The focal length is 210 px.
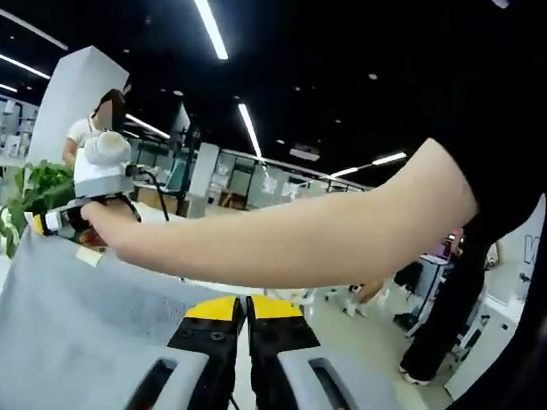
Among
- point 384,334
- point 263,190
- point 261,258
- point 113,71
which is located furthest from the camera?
point 263,190

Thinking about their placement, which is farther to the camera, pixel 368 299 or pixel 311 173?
pixel 311 173

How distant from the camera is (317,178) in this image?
5309 millimetres

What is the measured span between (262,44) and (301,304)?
2733mm

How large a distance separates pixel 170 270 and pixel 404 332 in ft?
8.872

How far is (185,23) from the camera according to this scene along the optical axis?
5.596 ft

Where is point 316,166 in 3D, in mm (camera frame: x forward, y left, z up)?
(5291, -1110, 974)

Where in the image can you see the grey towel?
(79, 326)

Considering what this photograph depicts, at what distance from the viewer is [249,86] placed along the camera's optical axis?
3.087m

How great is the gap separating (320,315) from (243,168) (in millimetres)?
3967

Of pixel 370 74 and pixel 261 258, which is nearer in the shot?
pixel 261 258

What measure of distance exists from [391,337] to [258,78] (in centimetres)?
386.6

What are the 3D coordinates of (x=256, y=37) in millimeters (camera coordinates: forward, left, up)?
(1963, 145, 2017)

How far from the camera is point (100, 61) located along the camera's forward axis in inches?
69.77

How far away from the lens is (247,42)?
206.5cm

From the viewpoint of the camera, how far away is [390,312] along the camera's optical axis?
2312mm

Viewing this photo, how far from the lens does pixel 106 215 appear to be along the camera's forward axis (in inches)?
6.48

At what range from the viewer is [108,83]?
84.39 inches
